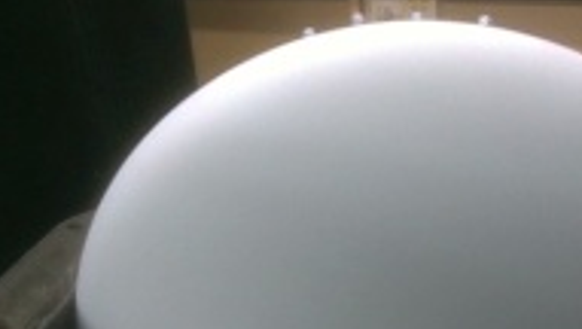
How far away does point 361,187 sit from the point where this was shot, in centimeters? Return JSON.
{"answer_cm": 6.6}
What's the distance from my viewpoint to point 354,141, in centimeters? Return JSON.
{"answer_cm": 6.7}
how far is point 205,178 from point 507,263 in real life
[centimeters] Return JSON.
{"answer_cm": 3.2}
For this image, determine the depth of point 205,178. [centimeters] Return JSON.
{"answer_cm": 7.0}
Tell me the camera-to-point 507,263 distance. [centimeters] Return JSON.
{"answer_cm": 6.3}
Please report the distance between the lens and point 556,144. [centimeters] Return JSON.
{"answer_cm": 6.5}
